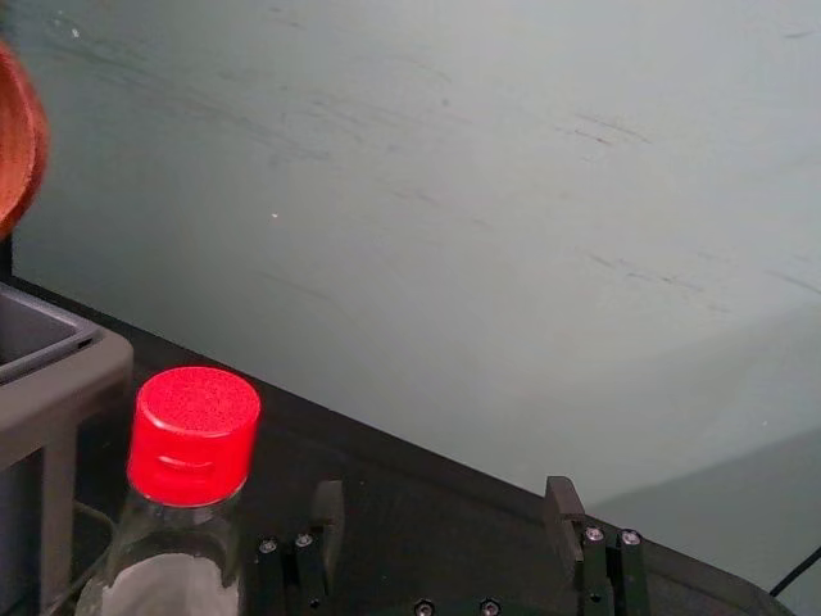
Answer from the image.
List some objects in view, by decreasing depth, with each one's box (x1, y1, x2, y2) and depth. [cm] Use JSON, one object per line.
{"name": "gray plastic bin", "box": [0, 284, 132, 613], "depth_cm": 13.0}
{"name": "clear bottle with red cap", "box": [76, 367, 260, 616], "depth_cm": 12.8}

